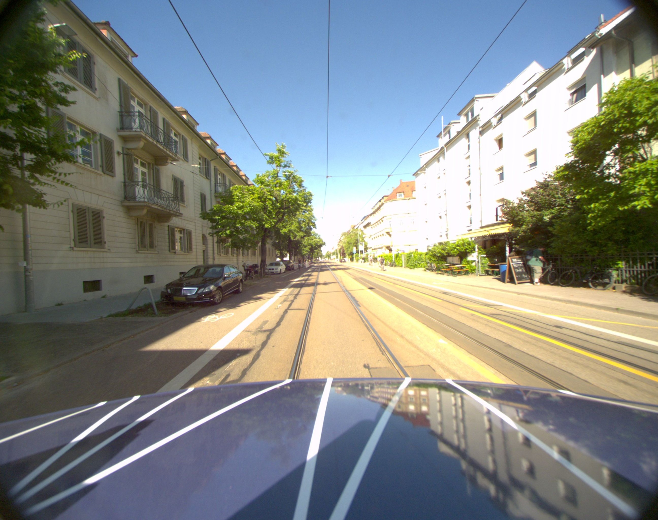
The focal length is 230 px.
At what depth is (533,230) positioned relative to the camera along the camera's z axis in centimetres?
1212

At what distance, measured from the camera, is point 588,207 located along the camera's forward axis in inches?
314

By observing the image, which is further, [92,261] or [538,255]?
[538,255]

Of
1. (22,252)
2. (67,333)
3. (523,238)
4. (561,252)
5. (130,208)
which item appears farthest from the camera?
(523,238)

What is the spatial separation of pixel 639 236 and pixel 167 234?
2159cm

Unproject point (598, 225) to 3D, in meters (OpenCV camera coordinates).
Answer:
(8.70, -1.19, 7.50)

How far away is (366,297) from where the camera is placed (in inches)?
369

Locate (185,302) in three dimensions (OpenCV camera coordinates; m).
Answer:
(-4.85, 1.33, 7.74)

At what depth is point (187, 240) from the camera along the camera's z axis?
1597 centimetres

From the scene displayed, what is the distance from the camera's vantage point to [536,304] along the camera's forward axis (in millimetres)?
8109

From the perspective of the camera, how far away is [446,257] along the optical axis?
63.5 ft

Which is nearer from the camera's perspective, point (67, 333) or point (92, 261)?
point (67, 333)

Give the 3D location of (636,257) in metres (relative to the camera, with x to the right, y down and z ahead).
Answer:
(10.52, -0.17, 7.95)

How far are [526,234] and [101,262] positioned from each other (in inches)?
784

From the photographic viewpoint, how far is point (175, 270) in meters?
14.7

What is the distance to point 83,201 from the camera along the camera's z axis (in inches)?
363

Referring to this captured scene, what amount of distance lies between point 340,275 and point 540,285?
533 inches

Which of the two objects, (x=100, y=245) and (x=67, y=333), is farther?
(x=100, y=245)

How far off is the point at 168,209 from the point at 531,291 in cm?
1965

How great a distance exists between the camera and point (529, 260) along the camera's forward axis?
10862 mm

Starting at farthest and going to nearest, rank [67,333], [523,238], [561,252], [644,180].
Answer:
1. [523,238]
2. [561,252]
3. [644,180]
4. [67,333]

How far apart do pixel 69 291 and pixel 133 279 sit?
9.36 ft

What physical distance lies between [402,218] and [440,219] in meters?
25.3
